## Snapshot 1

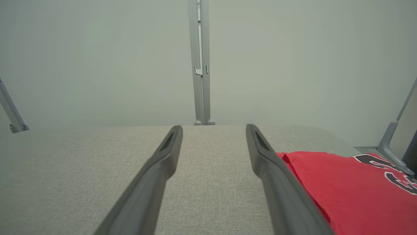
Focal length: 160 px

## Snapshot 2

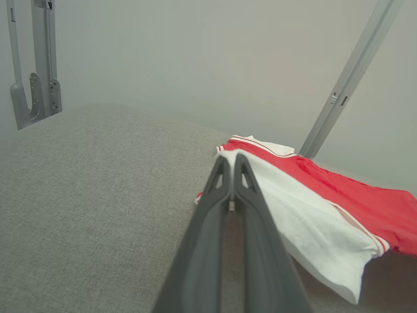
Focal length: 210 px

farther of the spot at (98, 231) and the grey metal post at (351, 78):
the grey metal post at (351, 78)
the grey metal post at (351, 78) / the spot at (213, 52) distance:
47.2 cm
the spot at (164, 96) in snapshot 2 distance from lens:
77.3 cm
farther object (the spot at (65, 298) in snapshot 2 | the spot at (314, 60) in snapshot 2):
the spot at (314, 60) in snapshot 2
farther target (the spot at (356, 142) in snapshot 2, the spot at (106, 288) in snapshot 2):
the spot at (356, 142) in snapshot 2
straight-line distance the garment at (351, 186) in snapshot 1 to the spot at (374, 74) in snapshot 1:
79.8 cm
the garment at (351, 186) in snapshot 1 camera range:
20.2 cm
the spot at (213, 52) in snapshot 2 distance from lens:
67.5 cm
